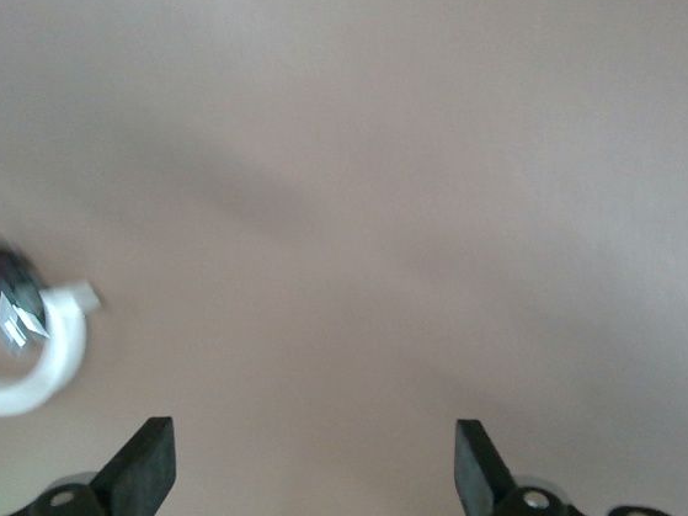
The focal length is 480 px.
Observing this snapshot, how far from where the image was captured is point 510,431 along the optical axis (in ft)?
1.243

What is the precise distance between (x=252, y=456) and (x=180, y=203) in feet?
0.728

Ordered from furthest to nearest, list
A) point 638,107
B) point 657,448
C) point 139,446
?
point 657,448 → point 638,107 → point 139,446

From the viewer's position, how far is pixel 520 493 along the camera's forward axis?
4.27 inches

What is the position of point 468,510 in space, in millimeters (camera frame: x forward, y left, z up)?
(133, -35, -71)

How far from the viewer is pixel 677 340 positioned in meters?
0.347

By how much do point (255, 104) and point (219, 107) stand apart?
0.084ft

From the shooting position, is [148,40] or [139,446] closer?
[139,446]

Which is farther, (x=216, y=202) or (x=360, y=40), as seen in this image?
(x=216, y=202)

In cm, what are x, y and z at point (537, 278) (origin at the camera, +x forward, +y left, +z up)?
(34.5, -14.0, -1.5)

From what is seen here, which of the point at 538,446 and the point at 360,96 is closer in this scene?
the point at 360,96

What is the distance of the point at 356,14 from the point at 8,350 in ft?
1.279

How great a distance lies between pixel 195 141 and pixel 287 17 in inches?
4.14

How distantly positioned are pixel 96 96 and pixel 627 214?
0.382 meters

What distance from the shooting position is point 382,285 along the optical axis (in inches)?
14.05

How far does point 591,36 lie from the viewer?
0.991ft

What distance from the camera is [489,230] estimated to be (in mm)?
340

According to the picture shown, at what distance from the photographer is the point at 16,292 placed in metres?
0.369

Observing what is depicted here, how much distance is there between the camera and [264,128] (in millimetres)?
336

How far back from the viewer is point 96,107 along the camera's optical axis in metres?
0.343

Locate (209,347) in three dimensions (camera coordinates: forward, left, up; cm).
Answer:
(38.4, 10.8, -7.3)

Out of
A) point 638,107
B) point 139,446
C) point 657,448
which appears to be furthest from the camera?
point 657,448

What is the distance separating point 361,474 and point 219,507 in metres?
0.136
